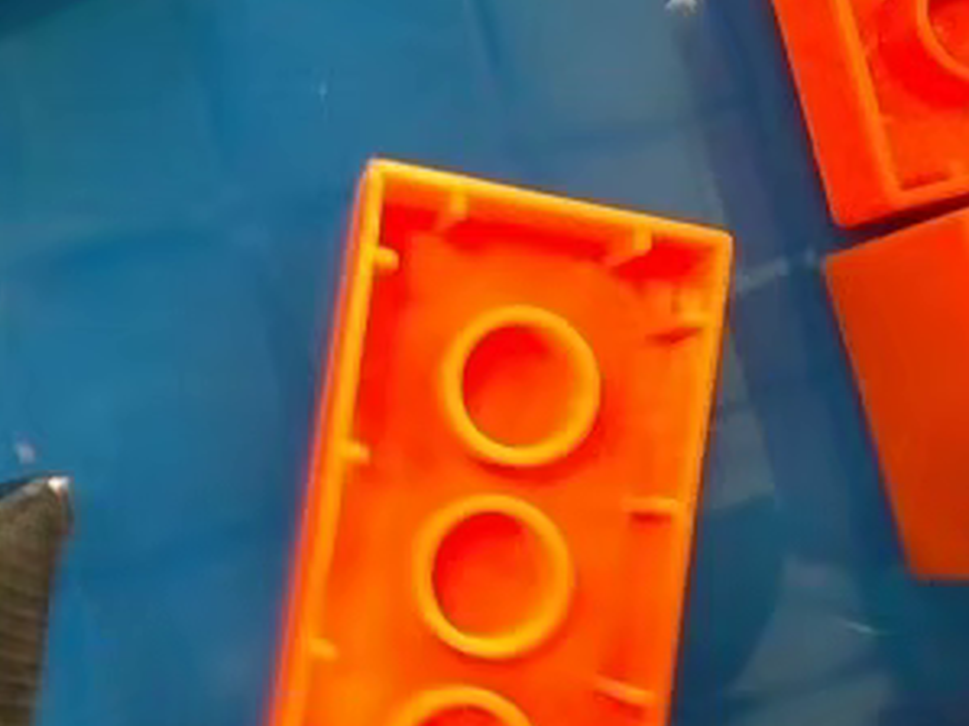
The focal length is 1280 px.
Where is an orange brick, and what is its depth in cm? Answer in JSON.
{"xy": [484, 591], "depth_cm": 11.1}
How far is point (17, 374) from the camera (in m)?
0.120
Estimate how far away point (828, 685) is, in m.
0.128
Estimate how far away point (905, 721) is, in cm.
12.9
